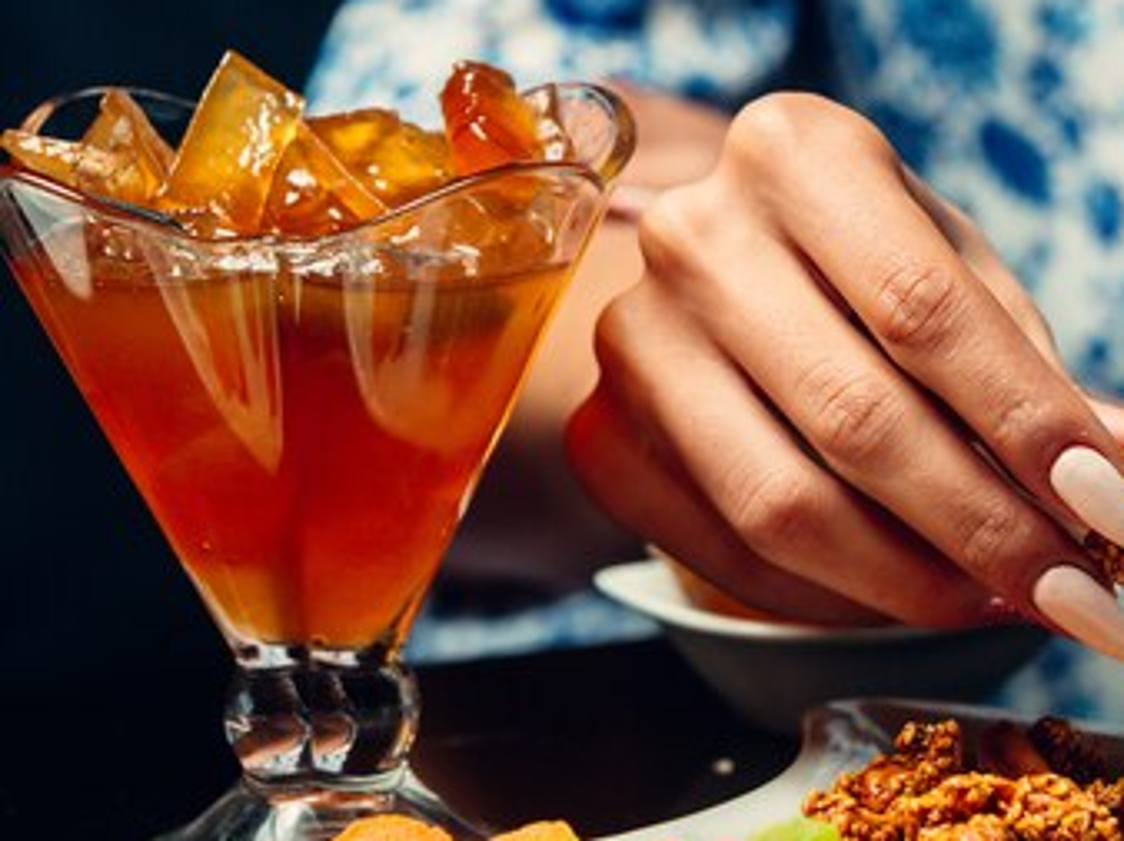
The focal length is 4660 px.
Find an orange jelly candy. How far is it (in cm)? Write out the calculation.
Pixel: (234, 147)
Edge pixels: (201, 227), (261, 71)
Apparent size = √((261 - 201)² + (227 - 71)²) = 167 px
Real size ≈ 2.9 cm
Distance = focal length · real size / apparent size = 4660 · 2.9 / 167 = 80.9 cm
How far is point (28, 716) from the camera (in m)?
0.938
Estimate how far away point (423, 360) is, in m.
0.808
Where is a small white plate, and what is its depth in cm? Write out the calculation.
Pixel: (816, 653)
Edge pixels: (596, 583), (1015, 673)
Apparent size = √((1015 - 596)² + (673 - 583)²) = 429 px
Real size ≈ 8.2 cm
Distance = focal length · real size / apparent size = 4660 · 8.2 / 429 = 89.1 cm
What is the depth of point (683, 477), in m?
0.907
